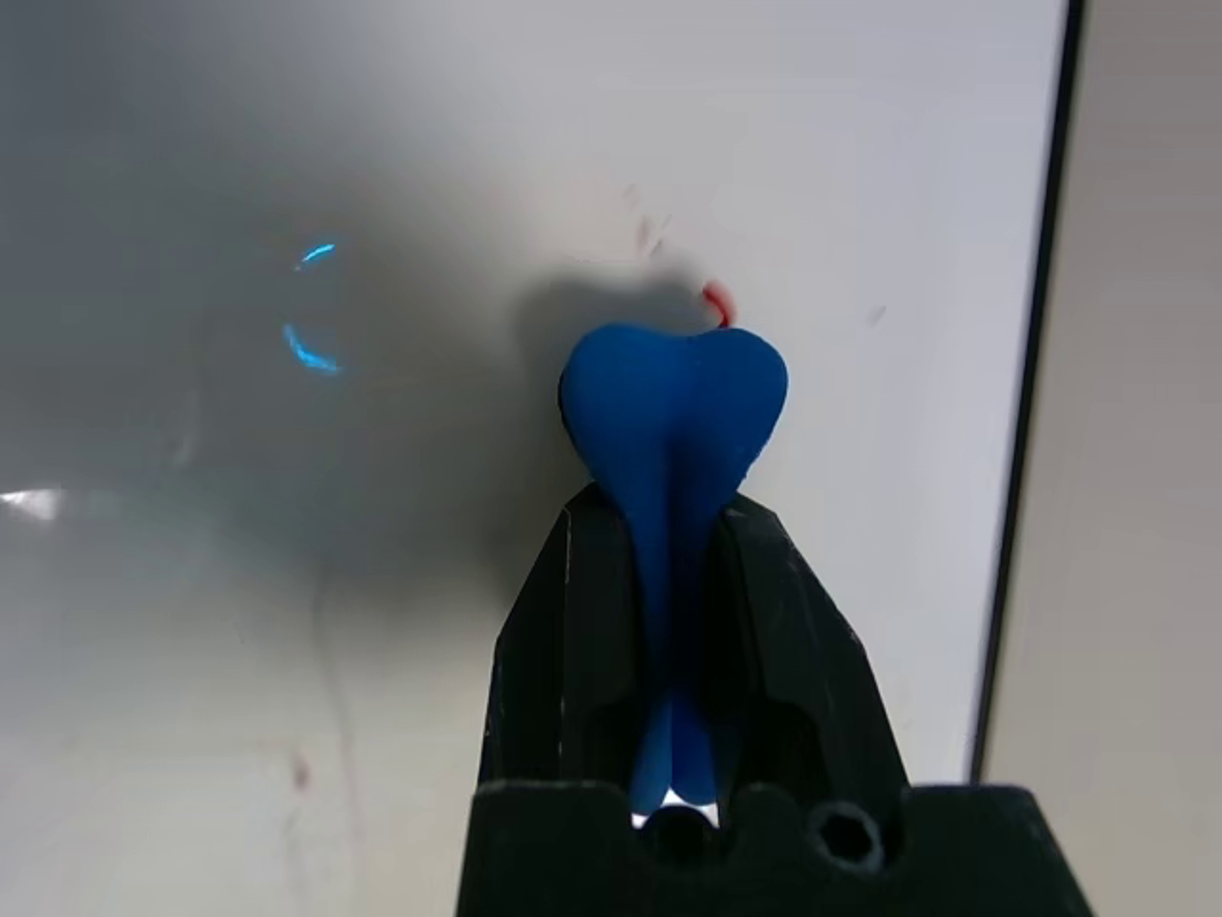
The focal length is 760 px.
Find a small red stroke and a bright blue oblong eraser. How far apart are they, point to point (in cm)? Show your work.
Small red stroke: at (716, 300), depth: about 14.7 cm
Bright blue oblong eraser: at (673, 411), depth: about 11.6 cm
Difference across the image: about 2.6 cm
Depth difference = 14.7 - 11.6 = 3.1 cm
Straight-line distance = sqrt(difference across the image^2 + depth difference^2) = sqrt(2.6^2 + 3.1^2) = 4.0 cm
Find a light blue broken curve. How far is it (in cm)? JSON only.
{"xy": [312, 358], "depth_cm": 12.5}
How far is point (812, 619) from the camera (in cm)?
9.1
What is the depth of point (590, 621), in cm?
8.9
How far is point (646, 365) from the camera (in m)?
0.116
